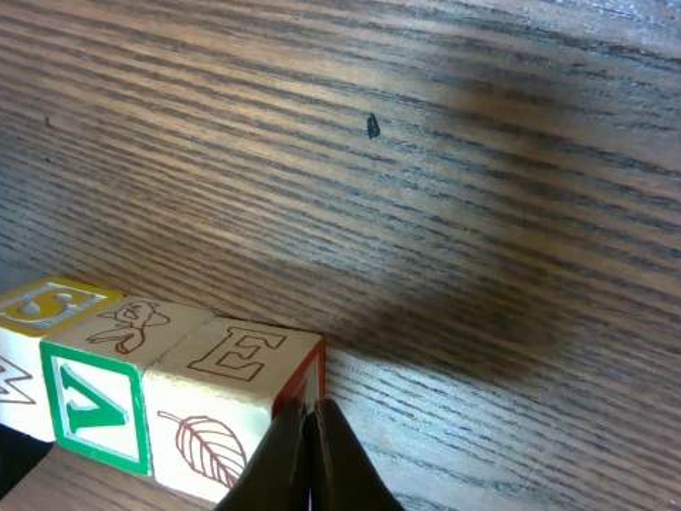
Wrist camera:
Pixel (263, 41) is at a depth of 4 in.
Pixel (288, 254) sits 4 in from the camera.
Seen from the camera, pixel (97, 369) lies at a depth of 4 in.
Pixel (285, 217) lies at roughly 4 in from the camera.
